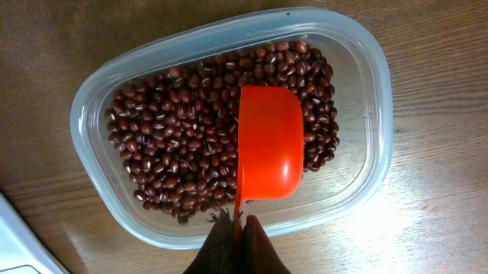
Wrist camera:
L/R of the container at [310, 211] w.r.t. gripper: right
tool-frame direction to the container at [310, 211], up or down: down
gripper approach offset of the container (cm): 4
